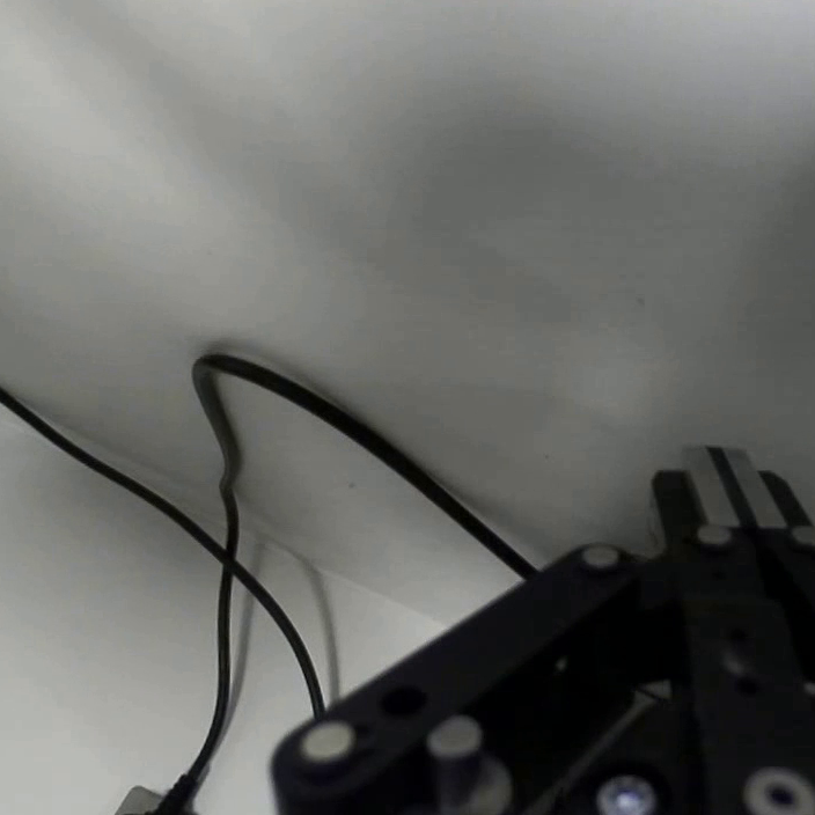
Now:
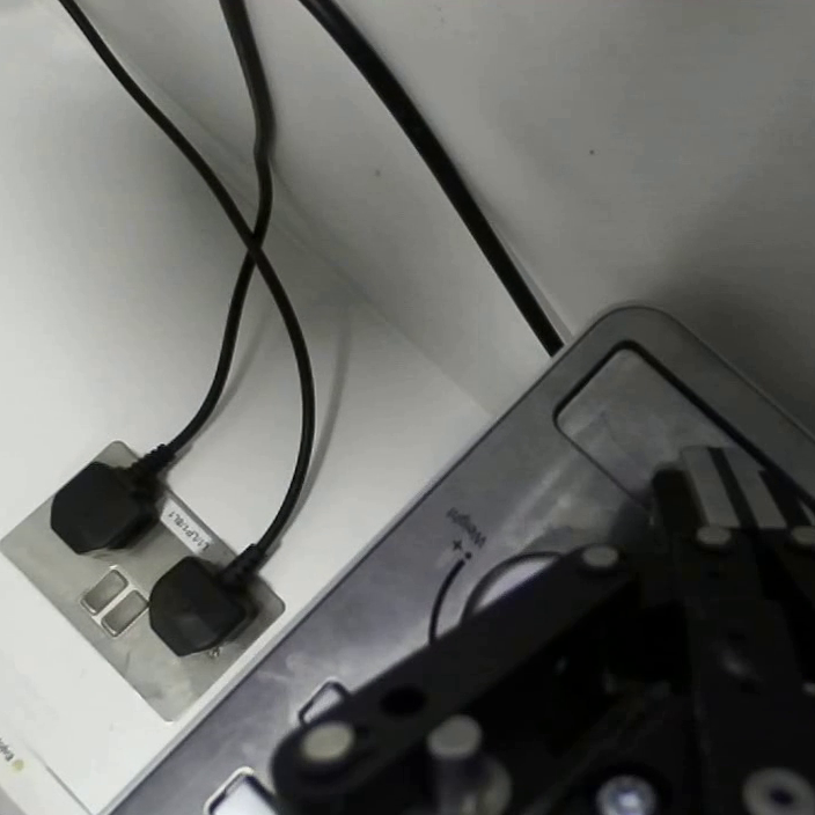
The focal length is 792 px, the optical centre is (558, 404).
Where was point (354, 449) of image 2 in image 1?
hidden
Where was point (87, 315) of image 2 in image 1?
[78, 672]
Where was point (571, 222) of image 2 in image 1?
[532, 494]
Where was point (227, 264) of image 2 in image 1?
[207, 583]
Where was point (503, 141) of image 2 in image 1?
[465, 453]
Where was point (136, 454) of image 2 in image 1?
[158, 794]
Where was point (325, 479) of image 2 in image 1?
hidden
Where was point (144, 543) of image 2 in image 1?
out of view
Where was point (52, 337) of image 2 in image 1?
[49, 704]
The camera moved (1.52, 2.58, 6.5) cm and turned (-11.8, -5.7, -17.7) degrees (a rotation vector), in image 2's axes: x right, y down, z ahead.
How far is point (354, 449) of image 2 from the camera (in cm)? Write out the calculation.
Match in image 1: hidden, so can't triangulate
Depth ≈ 49.3 cm
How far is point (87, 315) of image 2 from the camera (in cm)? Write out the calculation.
Match in image 1: (78, 672)
Lens distortion: small
Corrected for the turn = (78, 672) rotated by (11.8, 5.7, 17.7) degrees = (161, 361)
Disparity in x = 161 − 87 = 74 px
Pixels from centre = 161 − 558 = -397 px
Depth = (focal length × move right − pixels from centre × move ahead) ÷ disparity = (792 × 1.52 − (-397) × 6.5) ÷ 74 = (1203.84 − (-2580.5)) ÷ 74 = 3784.34 ÷ 74 = 51.1 cm
